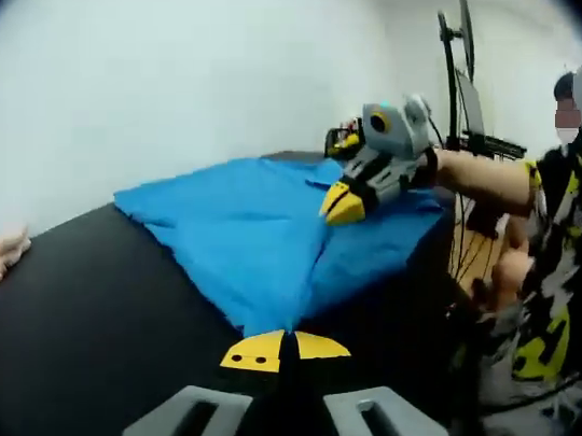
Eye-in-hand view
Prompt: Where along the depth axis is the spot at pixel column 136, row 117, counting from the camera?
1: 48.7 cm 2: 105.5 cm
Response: 1

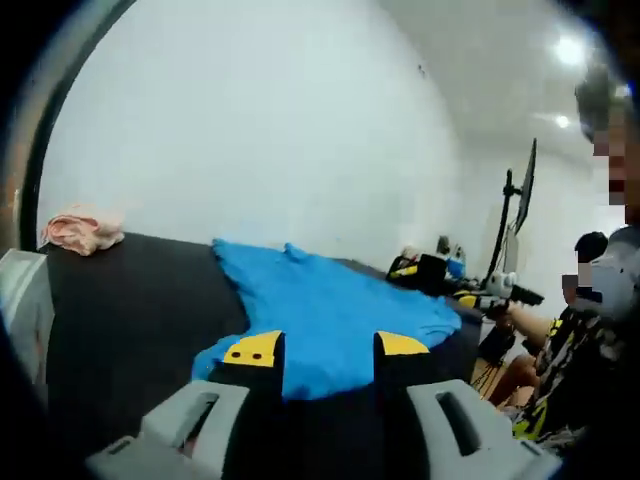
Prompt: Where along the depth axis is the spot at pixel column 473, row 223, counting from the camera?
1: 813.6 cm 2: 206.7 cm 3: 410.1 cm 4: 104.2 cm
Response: 2

